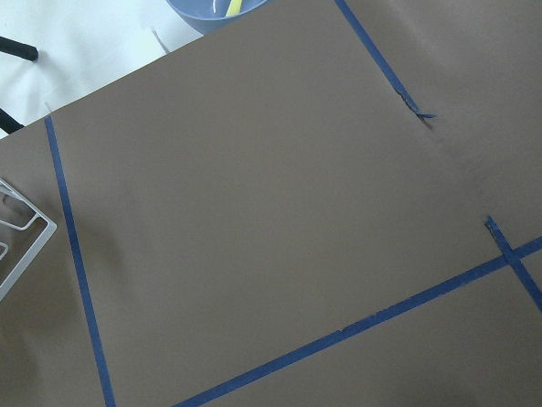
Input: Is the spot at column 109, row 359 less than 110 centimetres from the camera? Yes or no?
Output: Yes.
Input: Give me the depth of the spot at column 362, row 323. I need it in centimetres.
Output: 38.7 centimetres.
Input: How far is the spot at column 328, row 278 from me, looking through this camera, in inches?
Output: 16.1 inches.
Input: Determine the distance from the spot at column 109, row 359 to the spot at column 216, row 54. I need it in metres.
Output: 0.369 metres.
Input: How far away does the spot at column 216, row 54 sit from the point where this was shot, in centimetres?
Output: 52.8 centimetres.
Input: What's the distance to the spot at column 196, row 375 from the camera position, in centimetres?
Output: 40.6 centimetres.
